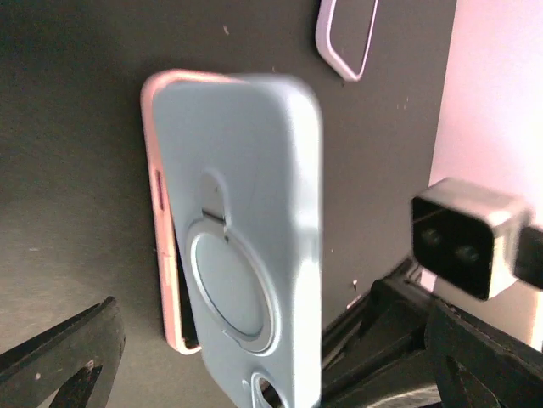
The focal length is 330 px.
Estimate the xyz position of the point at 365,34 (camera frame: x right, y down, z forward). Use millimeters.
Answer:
(82, -152, 293)

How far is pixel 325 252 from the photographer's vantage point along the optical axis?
33.5 centimetres

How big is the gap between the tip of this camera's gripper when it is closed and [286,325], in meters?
0.012

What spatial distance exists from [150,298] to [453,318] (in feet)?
0.477

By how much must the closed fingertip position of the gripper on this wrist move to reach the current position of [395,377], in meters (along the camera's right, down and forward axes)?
(0.049, 0.035, 0.037)

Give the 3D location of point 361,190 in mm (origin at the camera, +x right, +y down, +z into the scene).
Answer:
(102, -18, 382)

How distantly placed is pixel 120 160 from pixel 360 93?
258 mm

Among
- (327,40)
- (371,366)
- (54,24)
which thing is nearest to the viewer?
(54,24)

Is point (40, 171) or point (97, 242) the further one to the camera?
point (97, 242)

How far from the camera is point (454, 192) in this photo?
0.146 meters

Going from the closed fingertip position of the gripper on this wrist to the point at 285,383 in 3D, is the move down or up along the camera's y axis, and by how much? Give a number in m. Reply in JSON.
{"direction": "down", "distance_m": 0.029}

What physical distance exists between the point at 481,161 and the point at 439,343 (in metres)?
0.691

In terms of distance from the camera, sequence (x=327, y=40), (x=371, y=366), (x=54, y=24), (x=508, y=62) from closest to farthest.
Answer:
(x=54, y=24), (x=371, y=366), (x=327, y=40), (x=508, y=62)

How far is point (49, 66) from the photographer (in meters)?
0.121

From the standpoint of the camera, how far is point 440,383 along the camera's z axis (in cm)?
8.7

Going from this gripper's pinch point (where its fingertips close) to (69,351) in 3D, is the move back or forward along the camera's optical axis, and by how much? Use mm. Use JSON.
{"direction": "back", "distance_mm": 24}

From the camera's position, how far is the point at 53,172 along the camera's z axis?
5.05 inches

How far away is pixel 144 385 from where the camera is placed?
0.183m

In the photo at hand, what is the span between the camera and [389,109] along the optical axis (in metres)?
0.407

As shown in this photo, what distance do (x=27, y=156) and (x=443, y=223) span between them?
0.545ft

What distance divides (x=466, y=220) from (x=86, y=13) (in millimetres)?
169

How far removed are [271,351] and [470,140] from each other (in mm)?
699

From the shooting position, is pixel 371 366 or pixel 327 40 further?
pixel 327 40

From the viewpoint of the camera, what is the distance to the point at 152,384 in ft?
0.613

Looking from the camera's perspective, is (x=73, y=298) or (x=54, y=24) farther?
(x=73, y=298)

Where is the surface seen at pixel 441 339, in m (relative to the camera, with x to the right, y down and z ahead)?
(0.045, 0.035, 0.087)

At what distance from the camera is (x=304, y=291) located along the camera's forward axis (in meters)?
0.099
